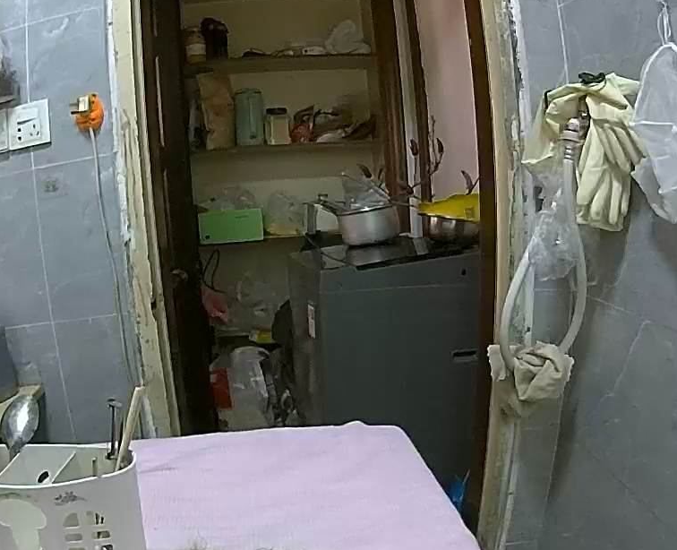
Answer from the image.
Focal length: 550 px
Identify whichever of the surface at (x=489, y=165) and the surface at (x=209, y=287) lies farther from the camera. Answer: surface at (x=209, y=287)
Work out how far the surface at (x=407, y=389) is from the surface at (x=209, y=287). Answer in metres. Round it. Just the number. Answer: 1.0
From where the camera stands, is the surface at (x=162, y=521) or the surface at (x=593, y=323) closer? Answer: surface at (x=162, y=521)
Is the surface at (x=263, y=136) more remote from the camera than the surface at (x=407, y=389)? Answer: yes
